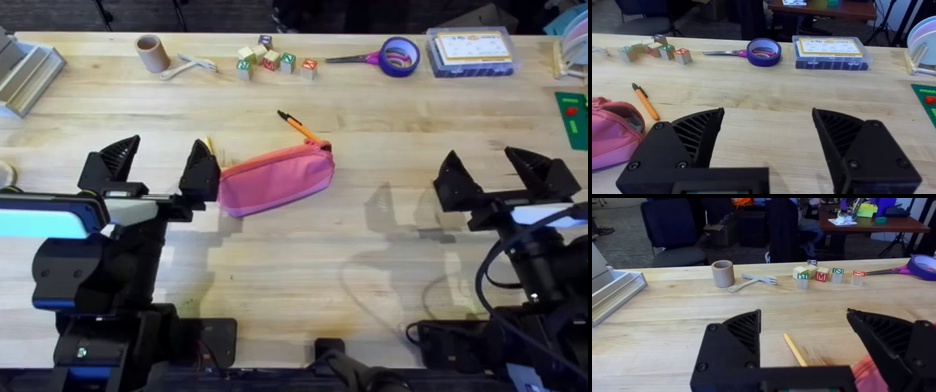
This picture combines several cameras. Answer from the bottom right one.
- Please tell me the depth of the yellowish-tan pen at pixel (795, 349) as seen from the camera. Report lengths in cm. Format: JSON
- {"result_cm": 36.0}
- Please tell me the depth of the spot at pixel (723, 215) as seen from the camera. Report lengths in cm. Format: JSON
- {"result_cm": 275.9}
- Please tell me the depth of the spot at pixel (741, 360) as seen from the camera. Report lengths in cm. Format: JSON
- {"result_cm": 11.0}
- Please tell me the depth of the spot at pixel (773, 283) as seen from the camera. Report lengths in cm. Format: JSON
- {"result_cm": 55.5}
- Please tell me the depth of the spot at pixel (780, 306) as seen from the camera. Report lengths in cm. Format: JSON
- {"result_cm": 47.4}
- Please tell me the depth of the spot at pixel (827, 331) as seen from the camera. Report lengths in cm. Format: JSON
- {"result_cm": 40.5}
